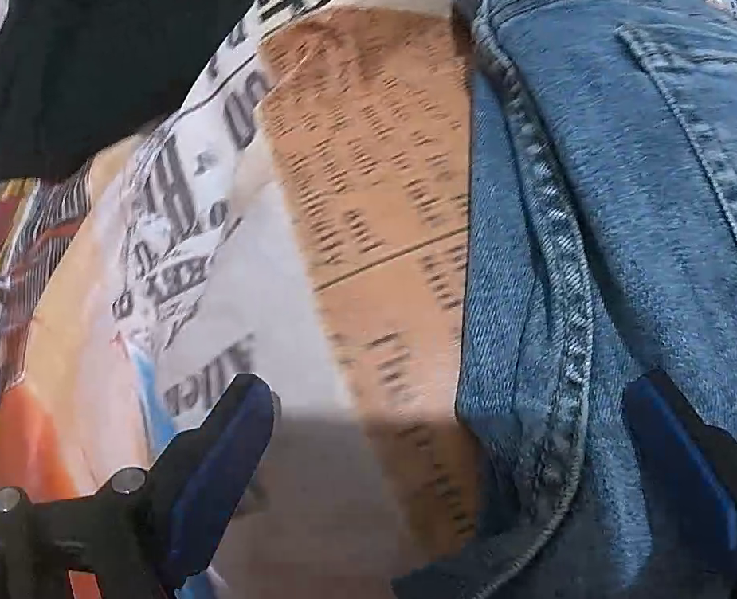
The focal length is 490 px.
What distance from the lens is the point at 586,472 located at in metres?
0.096

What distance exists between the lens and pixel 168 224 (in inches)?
8.75

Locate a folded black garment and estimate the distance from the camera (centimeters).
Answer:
(99,45), 29.8 centimeters

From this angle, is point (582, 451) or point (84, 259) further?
point (84, 259)

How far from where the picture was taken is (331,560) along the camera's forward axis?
11.0 cm

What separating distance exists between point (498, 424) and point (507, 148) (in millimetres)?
86

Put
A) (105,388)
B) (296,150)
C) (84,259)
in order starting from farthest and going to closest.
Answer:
(84,259), (105,388), (296,150)

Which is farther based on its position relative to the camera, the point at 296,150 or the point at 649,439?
the point at 296,150

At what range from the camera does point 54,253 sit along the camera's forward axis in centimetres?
25.1

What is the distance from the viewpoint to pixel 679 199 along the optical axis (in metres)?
0.108

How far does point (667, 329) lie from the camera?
0.099 metres

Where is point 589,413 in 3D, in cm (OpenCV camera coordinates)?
(4.9, 2.7, 10.1)

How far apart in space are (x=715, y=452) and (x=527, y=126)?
0.359ft

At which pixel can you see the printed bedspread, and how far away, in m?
(362, 181), 0.159 m

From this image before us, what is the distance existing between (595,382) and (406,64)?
0.595ft

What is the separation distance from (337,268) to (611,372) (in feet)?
0.264

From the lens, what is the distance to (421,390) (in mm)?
121

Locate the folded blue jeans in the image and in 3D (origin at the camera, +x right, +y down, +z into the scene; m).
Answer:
(688, 229), at (0.081, -0.017, 0.105)

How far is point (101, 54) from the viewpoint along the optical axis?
29.5 cm

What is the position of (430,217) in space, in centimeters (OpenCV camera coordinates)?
(1.9, -2.5, 14.5)
